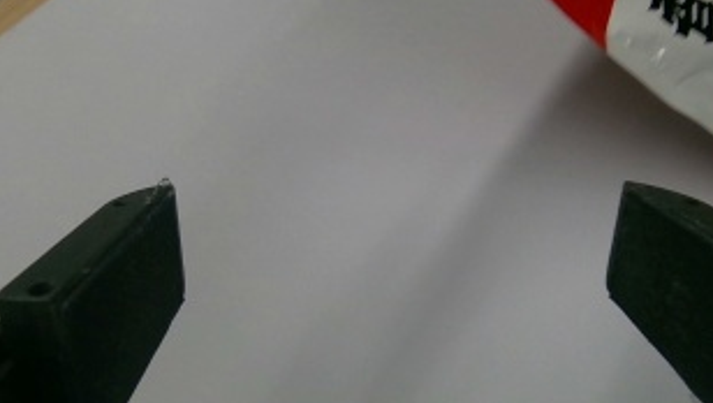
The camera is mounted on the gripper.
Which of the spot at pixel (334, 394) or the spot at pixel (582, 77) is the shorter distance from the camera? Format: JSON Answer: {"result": "spot at pixel (334, 394)"}
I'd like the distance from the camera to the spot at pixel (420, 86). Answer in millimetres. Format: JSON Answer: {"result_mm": 250}
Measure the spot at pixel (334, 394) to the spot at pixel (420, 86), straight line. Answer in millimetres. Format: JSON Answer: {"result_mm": 148}
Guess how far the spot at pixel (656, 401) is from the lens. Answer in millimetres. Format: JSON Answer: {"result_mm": 170}
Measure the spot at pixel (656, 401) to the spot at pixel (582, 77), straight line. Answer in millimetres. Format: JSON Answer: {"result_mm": 141}
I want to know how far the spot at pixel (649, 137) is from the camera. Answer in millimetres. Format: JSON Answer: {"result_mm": 216}
